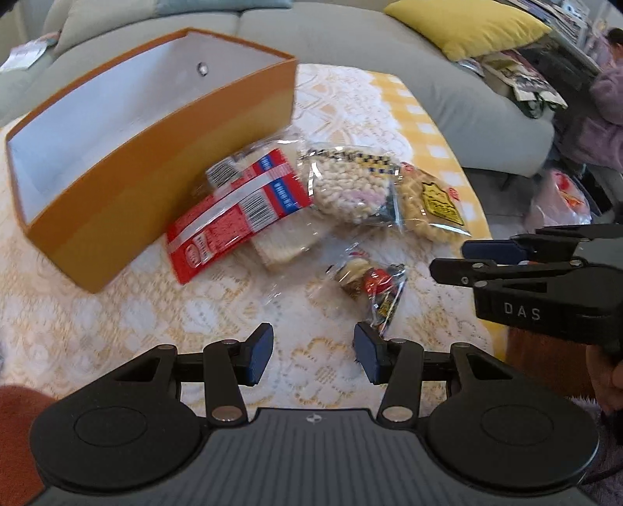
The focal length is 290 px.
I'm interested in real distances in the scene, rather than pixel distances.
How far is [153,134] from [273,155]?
0.105 m

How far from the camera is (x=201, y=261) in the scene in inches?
9.42

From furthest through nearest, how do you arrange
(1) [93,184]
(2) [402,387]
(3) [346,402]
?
(3) [346,402] → (1) [93,184] → (2) [402,387]

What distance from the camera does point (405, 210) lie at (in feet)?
0.873

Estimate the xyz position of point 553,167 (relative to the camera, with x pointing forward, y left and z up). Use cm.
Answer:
(85.7, -101.1, 38.7)

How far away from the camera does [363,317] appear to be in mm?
243

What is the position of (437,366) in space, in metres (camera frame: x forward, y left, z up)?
(0.088, -0.042, -0.036)

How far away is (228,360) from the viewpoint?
86 mm

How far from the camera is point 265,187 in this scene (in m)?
0.232

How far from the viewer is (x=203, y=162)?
0.805 feet

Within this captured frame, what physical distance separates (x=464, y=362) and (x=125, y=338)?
25.1 centimetres

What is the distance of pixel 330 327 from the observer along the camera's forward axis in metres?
0.242

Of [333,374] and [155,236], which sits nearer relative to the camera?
[333,374]

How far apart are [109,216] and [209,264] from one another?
0.097m

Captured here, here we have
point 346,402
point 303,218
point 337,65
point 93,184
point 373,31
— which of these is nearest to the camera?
point 93,184

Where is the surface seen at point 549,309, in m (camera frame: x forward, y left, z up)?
(0.092, -0.102, -0.022)

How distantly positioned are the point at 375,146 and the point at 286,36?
16.99 inches

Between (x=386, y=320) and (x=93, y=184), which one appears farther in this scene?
(x=386, y=320)

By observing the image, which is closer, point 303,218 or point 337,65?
point 303,218

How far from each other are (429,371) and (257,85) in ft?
0.859

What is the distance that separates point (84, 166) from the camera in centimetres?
28.6

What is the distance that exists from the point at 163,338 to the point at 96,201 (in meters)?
0.124

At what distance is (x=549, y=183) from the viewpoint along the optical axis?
744 millimetres
